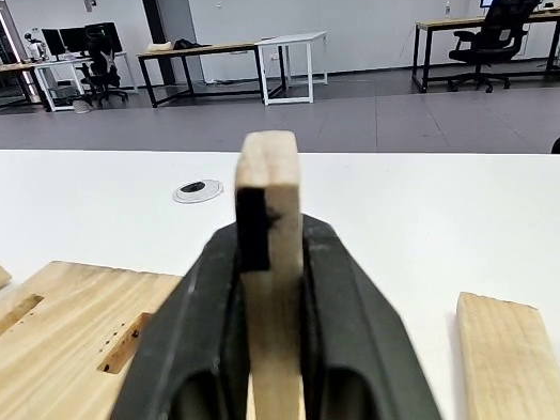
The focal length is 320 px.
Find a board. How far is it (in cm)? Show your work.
Position in the image: (513, 376)
Endpoints: (464, 362), (552, 352)
Size in the image = sqrt((552 - 464)^2 + (362 - 352)^2) = 89 px
Real size ≈ 3.9 cm
Depth = focal length * real size / size in the image = 320 * 3.9 / 89 = 14.0 cm
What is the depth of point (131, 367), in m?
0.057
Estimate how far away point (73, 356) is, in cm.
15.7
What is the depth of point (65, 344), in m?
0.163
